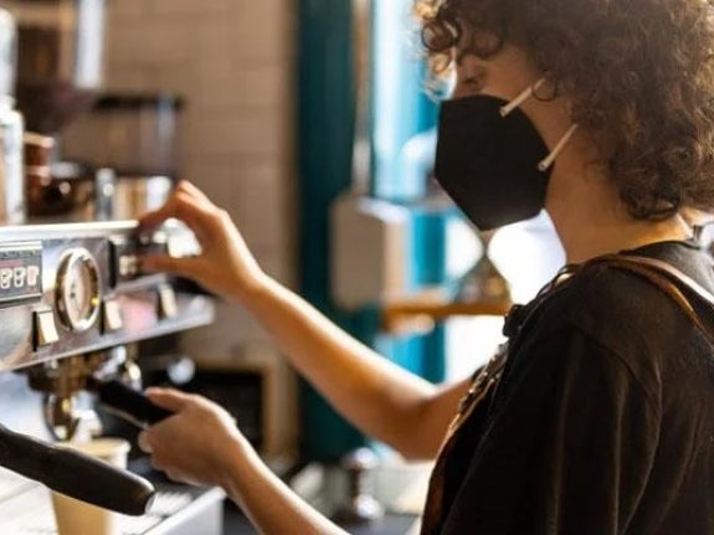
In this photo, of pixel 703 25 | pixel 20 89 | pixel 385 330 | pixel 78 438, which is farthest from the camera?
pixel 385 330

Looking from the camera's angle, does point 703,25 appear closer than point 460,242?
Yes

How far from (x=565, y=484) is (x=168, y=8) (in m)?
1.43

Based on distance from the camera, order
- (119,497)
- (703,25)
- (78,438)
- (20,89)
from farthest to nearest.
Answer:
(20,89) > (78,438) > (703,25) > (119,497)

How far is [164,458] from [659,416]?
42cm

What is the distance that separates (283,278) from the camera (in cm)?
194

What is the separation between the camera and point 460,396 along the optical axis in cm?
121

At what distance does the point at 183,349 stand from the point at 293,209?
0.98 feet

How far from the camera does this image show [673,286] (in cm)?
82

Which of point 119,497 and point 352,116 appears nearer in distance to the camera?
point 119,497

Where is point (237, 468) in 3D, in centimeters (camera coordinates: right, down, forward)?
(-10, 16, 92)

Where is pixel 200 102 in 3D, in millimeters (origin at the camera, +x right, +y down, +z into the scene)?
(-267, -282, 1961)

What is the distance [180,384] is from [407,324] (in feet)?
1.19

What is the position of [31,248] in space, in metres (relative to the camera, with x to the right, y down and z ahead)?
(-0.23, -0.01, 0.81)

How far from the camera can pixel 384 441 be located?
50.4 inches

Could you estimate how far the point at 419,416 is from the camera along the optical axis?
1.24 metres

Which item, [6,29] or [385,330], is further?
[385,330]

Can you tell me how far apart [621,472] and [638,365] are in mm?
72

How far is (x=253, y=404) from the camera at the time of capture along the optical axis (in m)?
1.92

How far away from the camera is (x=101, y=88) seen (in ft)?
5.84

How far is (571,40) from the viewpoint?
0.88 metres

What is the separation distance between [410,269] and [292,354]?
26.1 inches

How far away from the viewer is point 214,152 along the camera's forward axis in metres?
1.95
